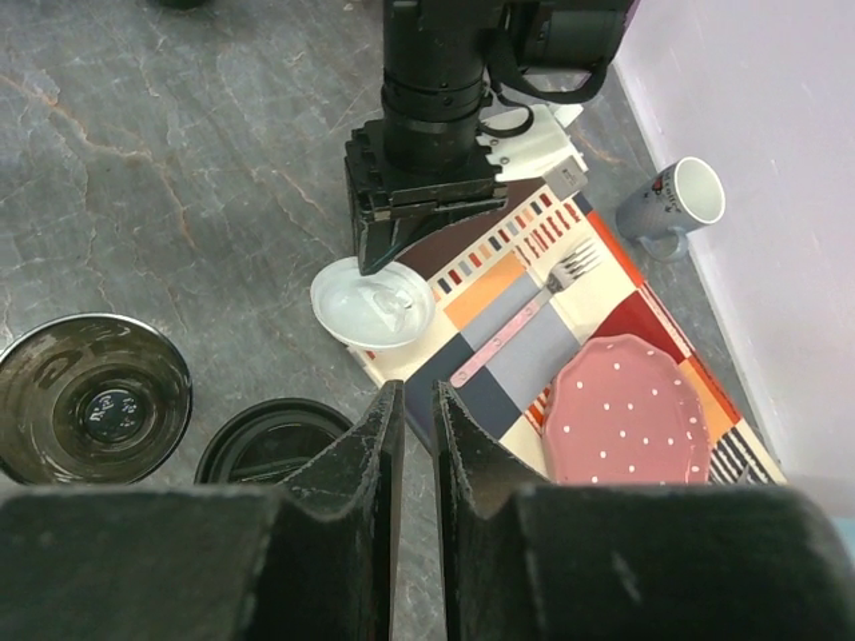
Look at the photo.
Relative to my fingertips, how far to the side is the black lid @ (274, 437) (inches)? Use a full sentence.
Laterally, the black lid @ (274, 437) lies away from the gripper tips by 2.8 in left.
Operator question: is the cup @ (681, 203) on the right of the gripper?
Yes
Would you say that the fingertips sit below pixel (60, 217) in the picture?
Yes.
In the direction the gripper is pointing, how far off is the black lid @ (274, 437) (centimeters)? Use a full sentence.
The remaining forward travel before the fingers are even with the black lid @ (274, 437) is 4.0 cm.
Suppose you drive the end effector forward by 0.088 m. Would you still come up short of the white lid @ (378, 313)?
Yes
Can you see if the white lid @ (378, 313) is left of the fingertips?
Yes
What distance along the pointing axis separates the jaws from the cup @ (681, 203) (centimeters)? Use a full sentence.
In the gripper's forward direction, the gap from the tips to the cup @ (681, 203) measures 31.4 cm.
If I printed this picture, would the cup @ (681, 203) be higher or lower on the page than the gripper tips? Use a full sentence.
In the picture, the cup @ (681, 203) appears higher than the gripper tips.
